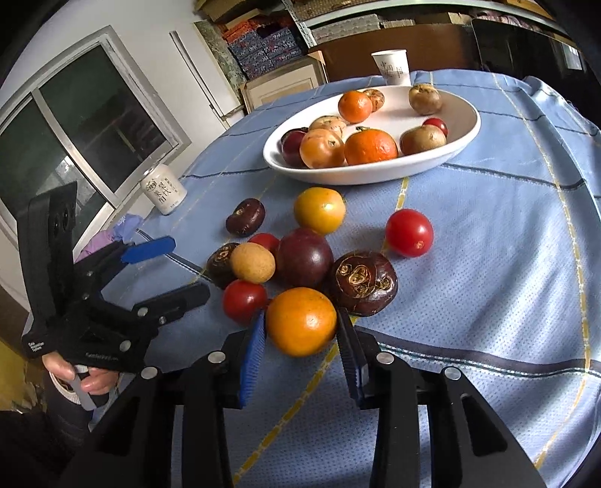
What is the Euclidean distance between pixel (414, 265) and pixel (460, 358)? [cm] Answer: 6.6 cm
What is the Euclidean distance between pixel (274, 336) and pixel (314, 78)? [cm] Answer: 140.8 cm
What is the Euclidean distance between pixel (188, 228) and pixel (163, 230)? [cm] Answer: 9.0 cm
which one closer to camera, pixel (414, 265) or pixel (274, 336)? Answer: Pixel (274, 336)
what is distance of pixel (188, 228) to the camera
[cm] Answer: 29.8 cm
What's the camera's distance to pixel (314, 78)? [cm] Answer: 103.5 cm
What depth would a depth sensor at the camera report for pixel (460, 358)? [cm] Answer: 8.9 cm
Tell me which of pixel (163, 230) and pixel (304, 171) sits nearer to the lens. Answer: Pixel (304, 171)
